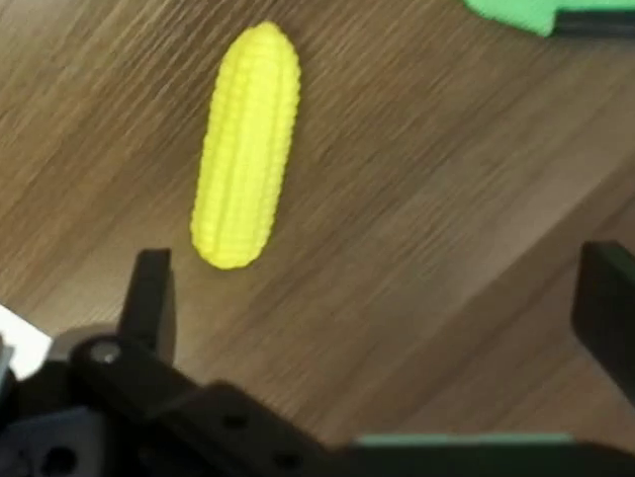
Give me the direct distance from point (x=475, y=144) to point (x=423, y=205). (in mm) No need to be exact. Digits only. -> 32
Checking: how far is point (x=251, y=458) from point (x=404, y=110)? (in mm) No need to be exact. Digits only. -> 224
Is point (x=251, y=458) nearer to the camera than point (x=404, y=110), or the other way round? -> point (x=251, y=458)
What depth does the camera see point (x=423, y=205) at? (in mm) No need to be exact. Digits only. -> 311
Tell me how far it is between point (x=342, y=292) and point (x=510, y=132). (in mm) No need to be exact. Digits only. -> 97
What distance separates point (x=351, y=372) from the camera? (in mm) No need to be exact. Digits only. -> 345
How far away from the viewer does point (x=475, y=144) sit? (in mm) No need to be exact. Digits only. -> 301
